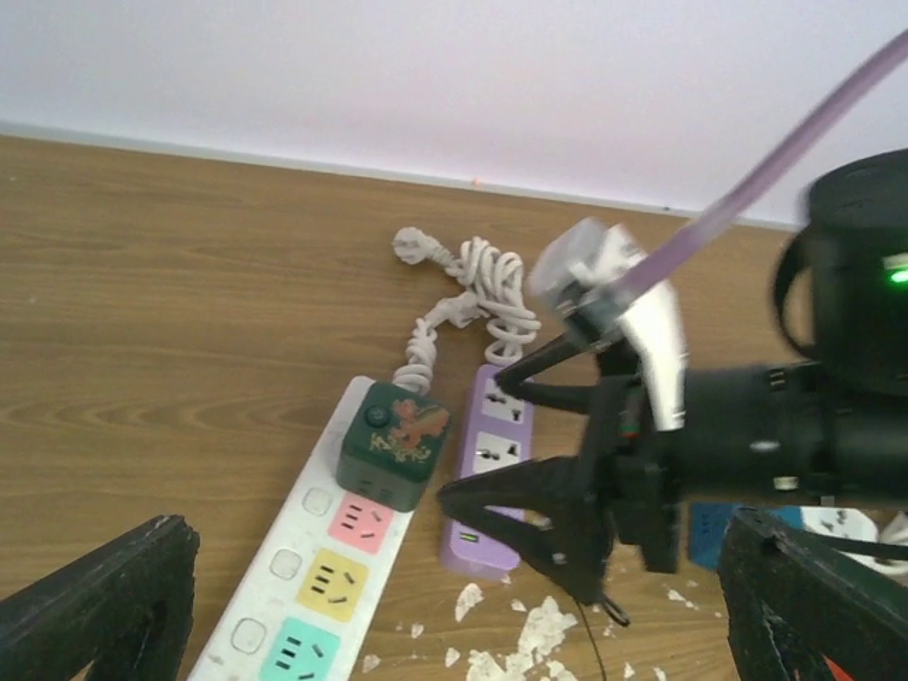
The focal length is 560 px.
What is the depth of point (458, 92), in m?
0.56
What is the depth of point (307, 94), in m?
0.54
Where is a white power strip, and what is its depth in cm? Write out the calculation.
Location: (294, 623)
Edges: (272, 526), (383, 586)
Apparent size = √((383 − 272)² + (586 − 526)²) = 126 px
True size ≈ 7.7 cm
Depth = focal length × true size ÷ apparent size = 560 × 7.7 ÷ 126 = 34.2 cm
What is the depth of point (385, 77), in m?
0.54
